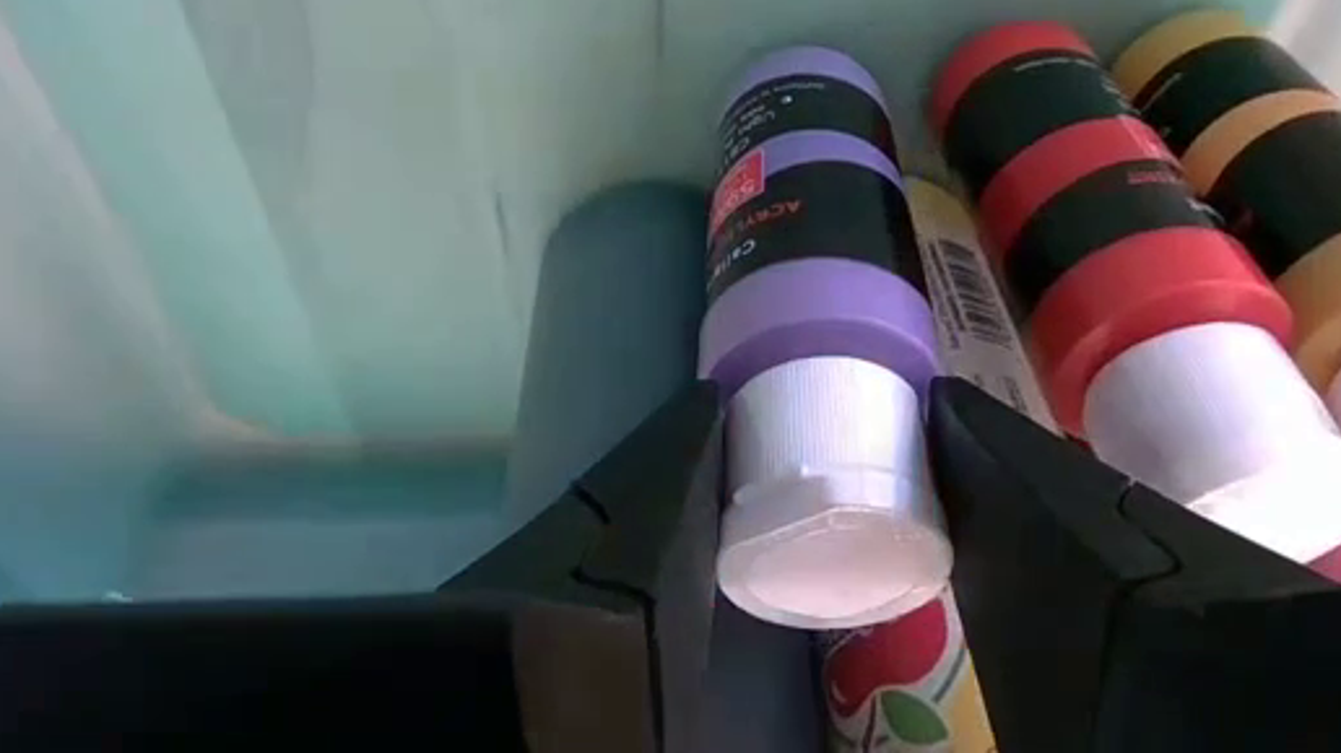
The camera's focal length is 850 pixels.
Prompt: Please tell me how long the white cap at (832,528) is. (in m) Round it.
Response: 0.03 m

Prompt: What is the distance between the camera and the white cap at (832,528) in m? Round it.
Response: 0.09 m

Prompt: If I'm looking through this camera, how far away is the purple paint bottle in m? Round it.
Response: 0.10 m

Prompt: Does the white cap at (832,528) surpass 0.0098 m in width?
Response: Yes

Prompt: Judging by the image, how wide do you think the purple paint bottle is in m? Round it.
Response: 0.03 m

